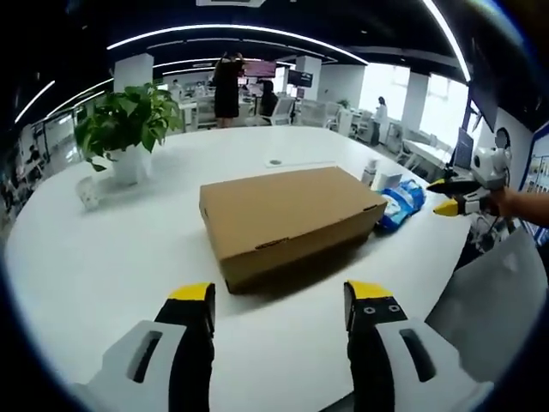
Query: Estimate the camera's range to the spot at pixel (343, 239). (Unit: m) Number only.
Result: 0.28
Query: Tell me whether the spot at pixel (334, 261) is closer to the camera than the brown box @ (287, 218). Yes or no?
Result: No
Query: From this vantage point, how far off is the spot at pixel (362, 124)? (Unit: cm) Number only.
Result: 426
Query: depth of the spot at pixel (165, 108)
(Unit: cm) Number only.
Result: 42
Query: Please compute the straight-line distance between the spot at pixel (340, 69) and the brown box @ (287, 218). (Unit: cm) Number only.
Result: 711
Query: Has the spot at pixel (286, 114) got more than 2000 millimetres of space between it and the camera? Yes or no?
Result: Yes
